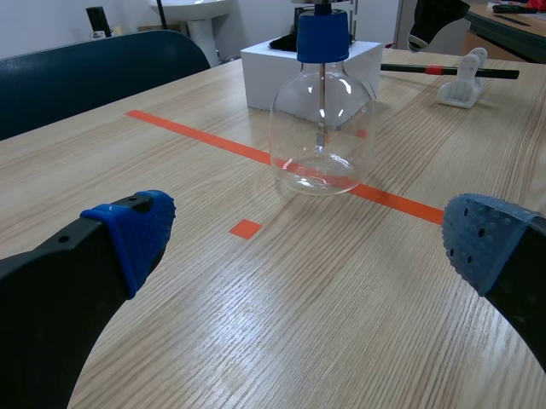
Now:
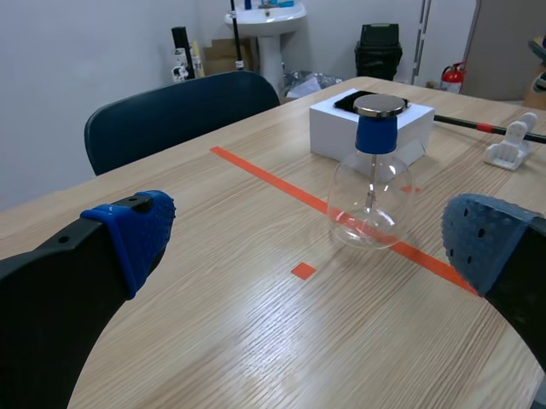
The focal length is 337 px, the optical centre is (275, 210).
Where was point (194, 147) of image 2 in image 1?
[107, 112]
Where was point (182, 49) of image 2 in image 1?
[102, 32]
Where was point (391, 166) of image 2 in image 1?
[344, 81]
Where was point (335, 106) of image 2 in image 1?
[271, 46]
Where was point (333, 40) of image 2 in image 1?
[267, 24]
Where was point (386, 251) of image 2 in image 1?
[348, 196]
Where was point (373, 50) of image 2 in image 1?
hidden
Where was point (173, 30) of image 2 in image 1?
[88, 10]
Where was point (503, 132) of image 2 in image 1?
[454, 71]
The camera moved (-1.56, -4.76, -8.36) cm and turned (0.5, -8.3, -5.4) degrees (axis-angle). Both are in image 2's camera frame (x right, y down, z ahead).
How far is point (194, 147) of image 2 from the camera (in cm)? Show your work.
In image 1: (107, 112)
Lens distortion: small
With the camera's turn undone = (107, 112) rotated by (-0.5, 8.3, 5.4) degrees = (173, 108)
Shift in y = 108 - 147 = -39 px
Pixels from centre = 108 - 210 = -102 px
Depth = (focal length * move down - pixels from centre * move ahead) / shift = (337 * (-4.76) - (-102) * (-8.36)) / (-39) = (-1604.12 - 852.72) / (-39) = -2456.84 / (-39) = 63.0 cm
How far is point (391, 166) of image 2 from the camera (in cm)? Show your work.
In image 1: (344, 81)
Lens distortion: small
With the camera's turn undone = (344, 81) rotated by (-0.5, 8.3, 5.4) degrees = (409, 88)
Shift in y = 88 - 166 = -78 px
Pixels from centre = 88 - 210 = -122 px
Depth = (focal length * move down - pixels from centre * move ahead) / shift = (337 * (-4.76) - (-122) * (-8.36)) / (-78) = (-1604.12 - 1019.92) / (-78) = -2624.04 / (-78) = 33.6 cm
